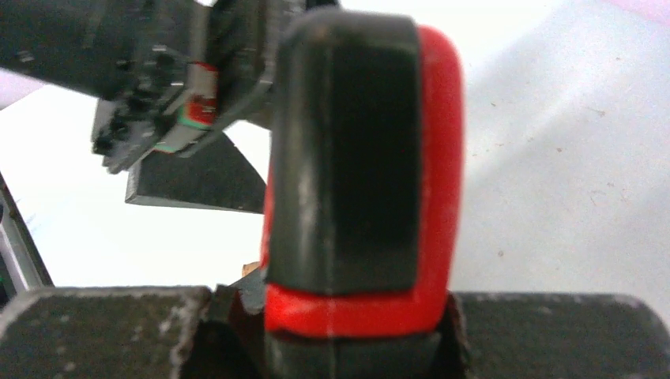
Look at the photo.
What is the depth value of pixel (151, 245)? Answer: about 33.2cm
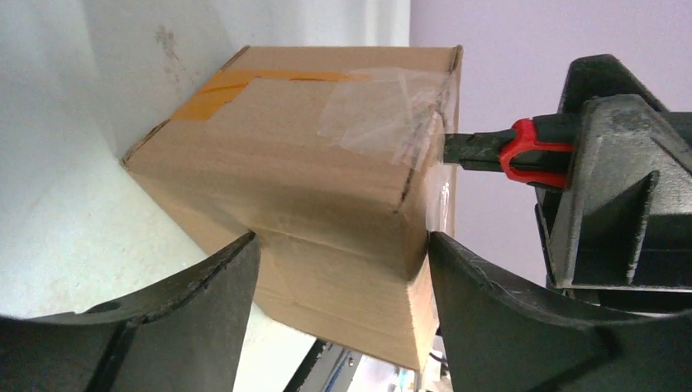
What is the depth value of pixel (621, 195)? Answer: about 12.0cm
